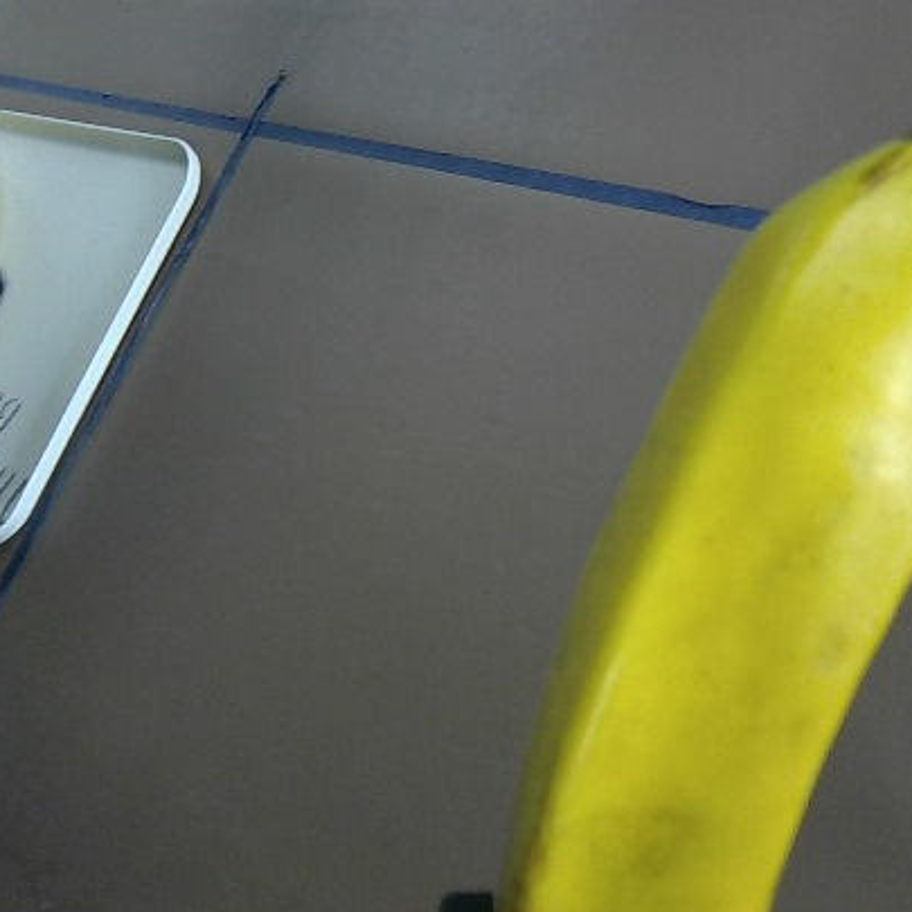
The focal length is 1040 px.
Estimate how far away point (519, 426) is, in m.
0.440
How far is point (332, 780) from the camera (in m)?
0.421
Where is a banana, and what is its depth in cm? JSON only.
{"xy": [793, 480], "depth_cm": 12.1}
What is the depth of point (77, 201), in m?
0.674
